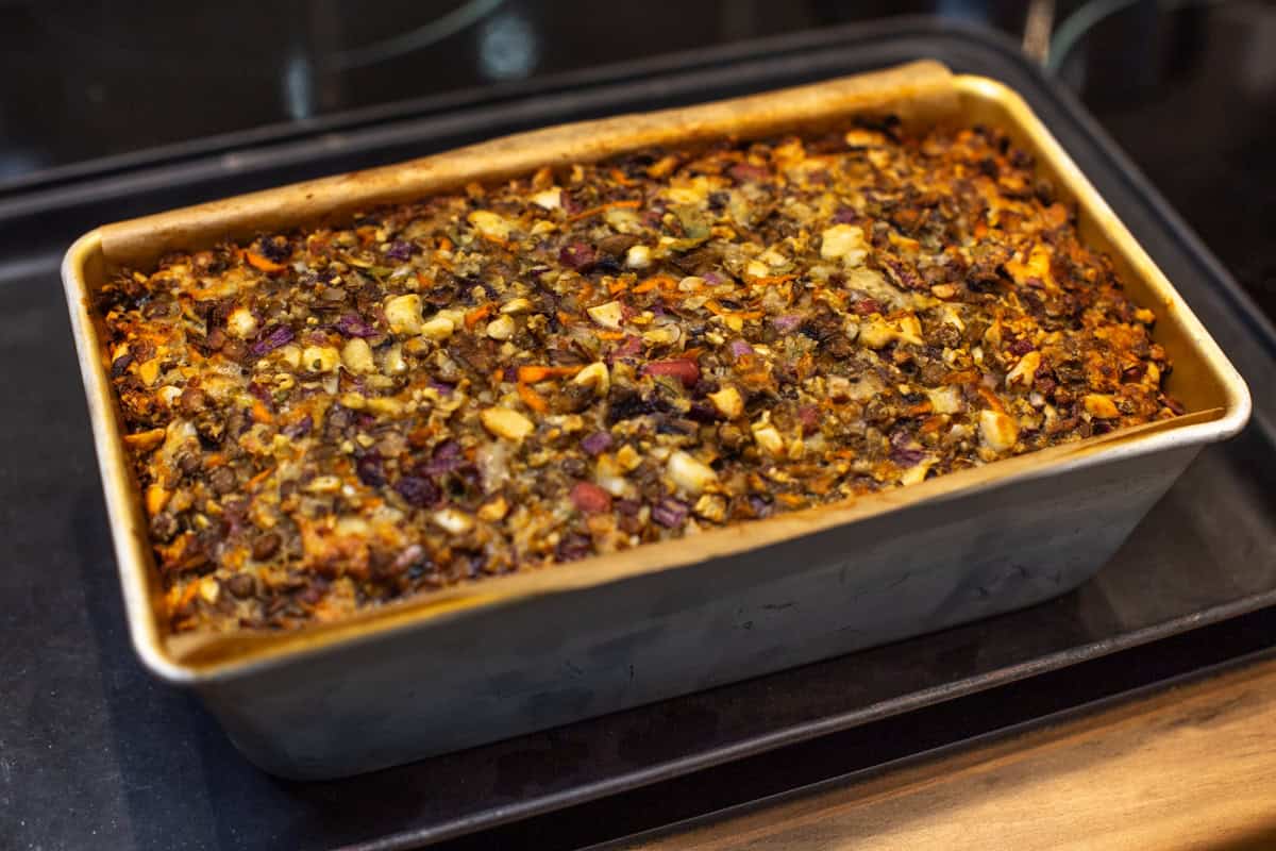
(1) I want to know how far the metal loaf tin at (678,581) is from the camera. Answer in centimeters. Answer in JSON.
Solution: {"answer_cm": 34.7}
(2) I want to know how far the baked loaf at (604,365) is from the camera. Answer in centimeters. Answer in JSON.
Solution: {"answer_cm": 37.5}
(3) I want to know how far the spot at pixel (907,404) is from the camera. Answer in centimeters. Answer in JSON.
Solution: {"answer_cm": 37.9}
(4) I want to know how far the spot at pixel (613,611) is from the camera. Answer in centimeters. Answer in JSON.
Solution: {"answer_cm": 35.0}
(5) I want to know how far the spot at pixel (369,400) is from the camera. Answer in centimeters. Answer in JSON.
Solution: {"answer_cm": 37.3}
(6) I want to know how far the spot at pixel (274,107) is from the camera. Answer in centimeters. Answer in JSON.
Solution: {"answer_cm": 54.6}
